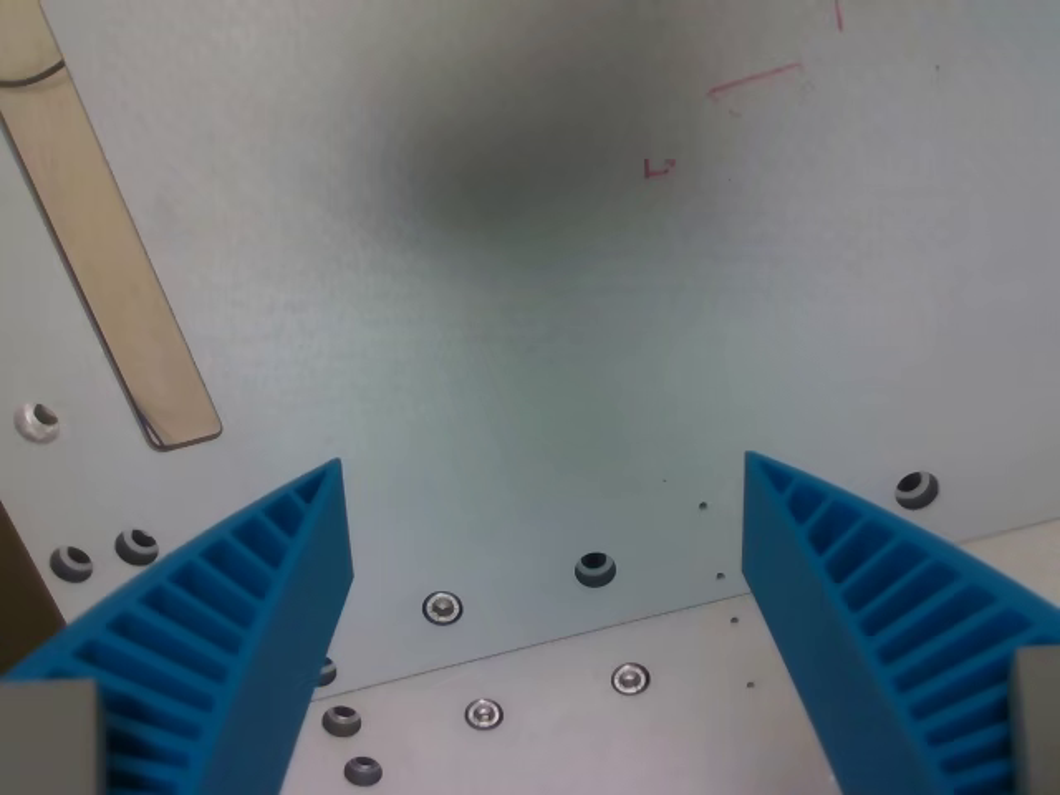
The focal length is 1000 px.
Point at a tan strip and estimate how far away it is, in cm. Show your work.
Location: (108, 249)
Edge pixels: (57, 241), (128, 210)
Apparent size = sqrt((128 - 57)^2 + (241 - 210)^2) = 77 px
True size ≈ 3.0 cm
Depth = focal length * true size / apparent size = 1000 * 3.0 / 77 = 39.0 cm
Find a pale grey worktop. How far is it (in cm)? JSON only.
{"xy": [545, 332], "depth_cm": 39.8}
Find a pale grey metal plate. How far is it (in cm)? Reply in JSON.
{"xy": [530, 298], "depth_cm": 39.3}
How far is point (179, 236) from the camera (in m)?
0.38
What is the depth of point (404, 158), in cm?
36.9
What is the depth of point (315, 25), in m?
0.35
